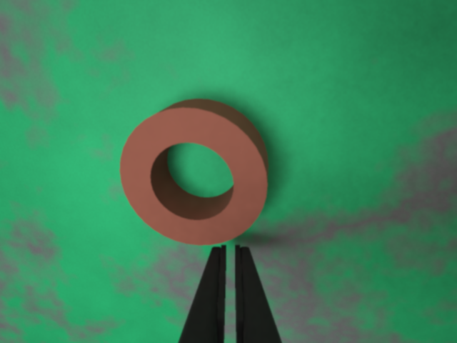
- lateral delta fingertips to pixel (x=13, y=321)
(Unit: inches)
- Left 6 inches
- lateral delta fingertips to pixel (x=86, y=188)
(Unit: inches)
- Left 3 inches
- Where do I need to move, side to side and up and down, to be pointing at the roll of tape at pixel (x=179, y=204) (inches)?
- Left 1 inch and up 1 inch
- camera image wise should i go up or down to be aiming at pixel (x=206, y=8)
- Up
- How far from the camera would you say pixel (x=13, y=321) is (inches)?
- 7 inches
